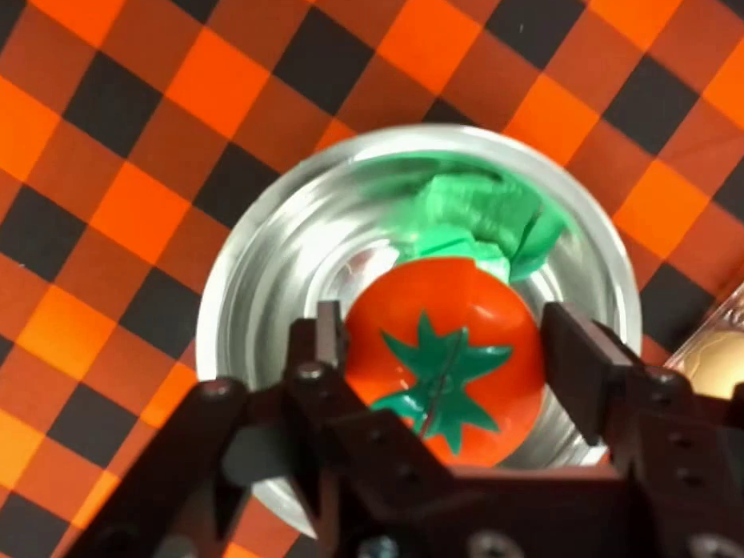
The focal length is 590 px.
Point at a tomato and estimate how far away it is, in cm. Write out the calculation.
Pixel: (444, 355)
Edge pixels: (365, 289), (534, 420)
Size in pixels = √((534 - 365)² + (420 - 289)²) = 214 px
True size ≈ 5.7 cm
Distance = focal length · true size / size in pixels = 590 · 5.7 / 214 = 15.7 cm
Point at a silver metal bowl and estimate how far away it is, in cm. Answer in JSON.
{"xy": [312, 242], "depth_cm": 29.9}
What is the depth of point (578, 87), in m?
0.32
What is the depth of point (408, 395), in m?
0.15
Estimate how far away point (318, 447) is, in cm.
10.6
